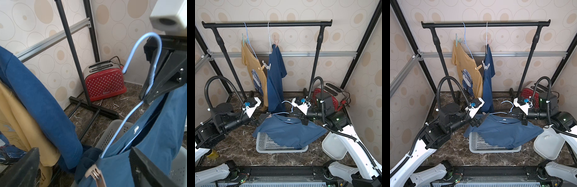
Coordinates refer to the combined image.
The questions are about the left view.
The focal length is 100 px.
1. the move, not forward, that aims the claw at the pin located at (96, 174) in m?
Right: 0.019 meters, then down: 0.101 meters
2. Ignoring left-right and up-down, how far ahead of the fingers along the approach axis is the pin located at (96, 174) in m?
Approximately 0.034 meters
